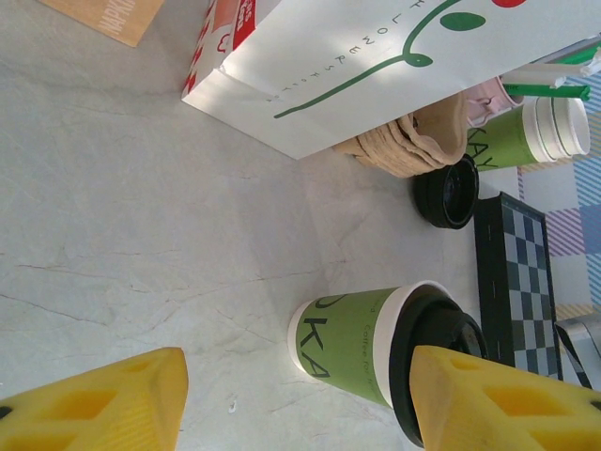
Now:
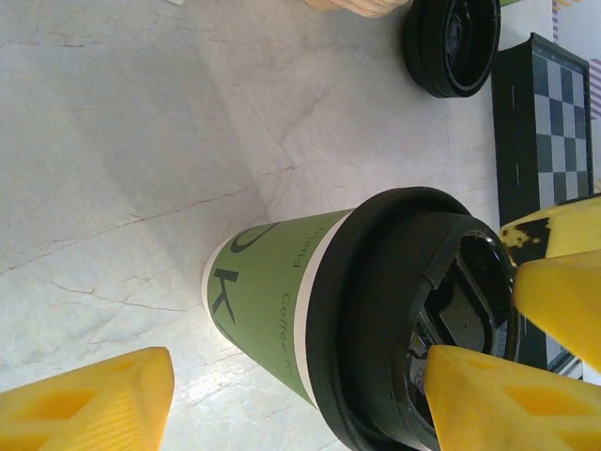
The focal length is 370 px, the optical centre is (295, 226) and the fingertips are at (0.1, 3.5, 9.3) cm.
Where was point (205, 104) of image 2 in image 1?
[301, 215]
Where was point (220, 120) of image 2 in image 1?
[308, 226]
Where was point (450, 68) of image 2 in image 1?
[446, 209]
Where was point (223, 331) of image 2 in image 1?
[302, 357]
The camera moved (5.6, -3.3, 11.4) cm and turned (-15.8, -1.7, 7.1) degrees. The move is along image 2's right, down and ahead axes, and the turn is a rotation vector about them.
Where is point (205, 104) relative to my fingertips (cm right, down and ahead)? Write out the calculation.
Match in image 1: (301, 215)
Lens distortion: small
With the camera's turn undone = (301, 215) rotated by (15.8, 1.7, -7.1) degrees = (305, 108)
Parallax in x = 305 − 205 = 100 px
Pixels from centre = 305 − 295 = 10 px
Depth = (focal length × move right − pixels from centre × move ahead) ÷ parallax = (370 × 5.6 − 10 × 11.4) ÷ 100 = (2072 − 114) ÷ 100 = 1958 ÷ 100 = 19.6 cm
Right of the camera = (x − centre x) × depth ÷ focal length = (205 − 295) × 19.6 ÷ 370 = -4.8 cm
Down from the camera = (y − centre y) × depth ÷ focal length = (104 − 226) × 19.6 ÷ 370 = -6.5 cm
Offset = (right, down, depth) − fingertips = (-4.8, -6.5, 19.6) − (0.1, 3.5, 9.3) = (-4.9, -10.0, 10.3) cm
Would closing now pinch that exact spot? no
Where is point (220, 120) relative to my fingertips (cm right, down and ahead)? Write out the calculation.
Match in image 1: (308, 226)
Lens distortion: small
With the camera's turn undone = (308, 226) rotated by (15.8, 1.7, -7.1) degrees = (313, 119)
Parallax in x = 313 − 220 = 93 px
Pixels from centre = 313 − 295 = 18 px
Depth = (focal length × move right − pixels from centre × move ahead) ÷ parallax = (370 × 5.6 − 18 × 11.4) ÷ 93 = (2072 − 205.2) ÷ 93 = 1866.8 ÷ 93 = 20.1 cm
Right of the camera = (x − centre x) × depth ÷ focal length = (220 − 295) × 20.1 ÷ 370 = -4.1 cm
Down from the camera = (y − centre y) × depth ÷ focal length = (120 − 226) × 20.1 ÷ 370 = -5.8 cm
Offset = (right, down, depth) − fingertips = (-4.1, -5.8, 20.1) − (0.1, 3.5, 9.3) = (-4.2, -9.3, 10.8) cm
Would closing now pinch that exact spot? no
